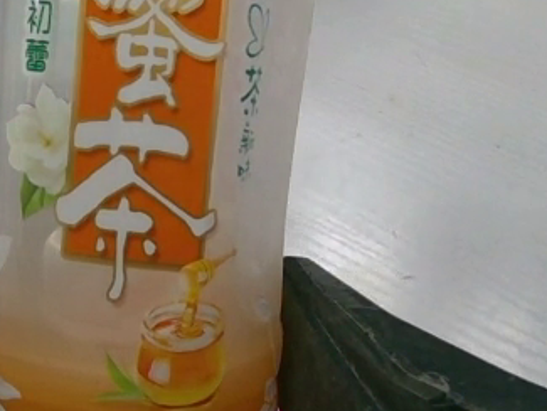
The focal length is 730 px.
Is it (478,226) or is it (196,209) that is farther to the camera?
(478,226)

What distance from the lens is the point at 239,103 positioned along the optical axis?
104 millimetres

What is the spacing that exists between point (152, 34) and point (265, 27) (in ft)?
0.054

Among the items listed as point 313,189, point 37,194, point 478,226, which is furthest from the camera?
point 313,189

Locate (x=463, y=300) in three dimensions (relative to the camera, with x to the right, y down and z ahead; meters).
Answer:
(0.087, 0.045, 0.372)

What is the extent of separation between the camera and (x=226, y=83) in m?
0.102

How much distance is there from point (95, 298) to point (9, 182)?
0.068ft

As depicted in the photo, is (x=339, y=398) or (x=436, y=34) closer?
(x=339, y=398)

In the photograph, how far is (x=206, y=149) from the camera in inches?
4.04

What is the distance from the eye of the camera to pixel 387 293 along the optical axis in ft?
1.252

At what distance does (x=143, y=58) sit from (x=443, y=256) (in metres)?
0.302

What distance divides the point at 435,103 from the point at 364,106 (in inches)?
1.40

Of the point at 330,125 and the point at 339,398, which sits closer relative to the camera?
the point at 339,398

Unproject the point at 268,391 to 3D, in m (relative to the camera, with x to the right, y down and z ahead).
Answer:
(-0.001, 0.029, 0.118)

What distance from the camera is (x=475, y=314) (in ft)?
1.213

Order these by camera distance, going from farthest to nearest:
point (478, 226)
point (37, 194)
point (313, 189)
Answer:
1. point (313, 189)
2. point (478, 226)
3. point (37, 194)

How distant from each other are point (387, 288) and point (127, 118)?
0.977 feet

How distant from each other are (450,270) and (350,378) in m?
0.290

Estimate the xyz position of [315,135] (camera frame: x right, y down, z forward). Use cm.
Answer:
(2.1, -3.9, 41.4)

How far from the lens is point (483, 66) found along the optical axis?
1.316 feet

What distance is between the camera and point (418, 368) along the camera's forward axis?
0.294ft

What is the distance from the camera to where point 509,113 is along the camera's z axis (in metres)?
0.391

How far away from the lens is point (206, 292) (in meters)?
0.106
